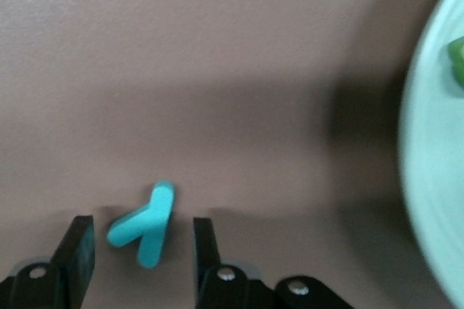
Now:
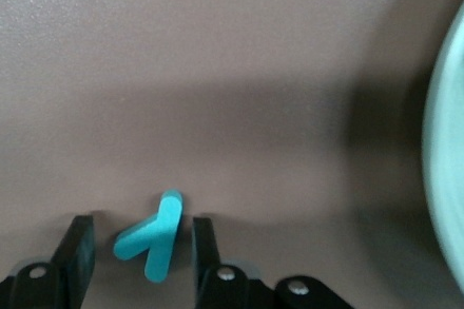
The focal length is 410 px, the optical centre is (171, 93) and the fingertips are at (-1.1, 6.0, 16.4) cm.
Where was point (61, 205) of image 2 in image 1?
[59, 194]
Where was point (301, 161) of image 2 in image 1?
[286, 154]
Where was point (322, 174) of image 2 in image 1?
[306, 167]
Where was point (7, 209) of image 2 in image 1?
[7, 199]
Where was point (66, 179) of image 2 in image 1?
[64, 171]
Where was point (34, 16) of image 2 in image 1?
[32, 15]
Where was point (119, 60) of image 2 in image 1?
[113, 57]
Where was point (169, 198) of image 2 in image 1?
[160, 188]
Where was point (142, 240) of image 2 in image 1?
[134, 228]
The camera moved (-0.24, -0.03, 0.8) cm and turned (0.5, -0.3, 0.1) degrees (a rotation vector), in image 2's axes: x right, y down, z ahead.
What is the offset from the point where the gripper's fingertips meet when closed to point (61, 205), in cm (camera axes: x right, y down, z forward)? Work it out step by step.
Match in image 1: (59, 194)
Lens distortion: small
With the camera's turn undone = (59, 194) rotated by (-0.5, 0.3, -0.1) degrees = (61, 198)
Shift in y = 198 − 205 = -7 px, too small to triangulate
Depth ≈ 16.2 cm
Right of the camera = (x − centre x) × depth / focal length = (61 − 171) × 16.2 / 410 = -4.3 cm
Down from the camera = (y − centre y) × depth / focal length = (205 − 93) × 16.2 / 410 = 4.4 cm
Offset = (right, down, depth) − fingertips = (-4.3, 4.4, 16.2) − (-1.1, 6.0, 16.4) = (-3.2, -1.6, -0.2) cm
Between the fingers? maybe
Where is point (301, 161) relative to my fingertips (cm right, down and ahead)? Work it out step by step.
Match in image 1: (286, 154)
Lens distortion: small
With the camera's turn undone = (286, 154) rotated by (-0.5, 0.3, -0.1) degrees = (289, 158)
Shift in x = 289 − 301 = -12 px
Pixels from centre = 289 − 171 = 118 px
Depth = (focal length × move right − pixels from centre × move ahead) / shift = (410 × (-0.24) − 118 × 0.8) / (-12) = (-98.4 − 94.4) / (-12) = -192.8 / (-12) = 16.1 cm
Right of the camera = (x − centre x) × depth / focal length = (301 − 171) × 16.1 / 410 = 5.1 cm
Down from the camera = (y − centre y) × depth / focal length = (161 − 93) × 16.1 / 410 = 2.7 cm
Offset = (right, down, depth) − fingertips = (5.1, 2.7, 16.1) − (-1.1, 6.0, 16.4) = (6.2, -3.3, -0.3) cm
Between the fingers? no
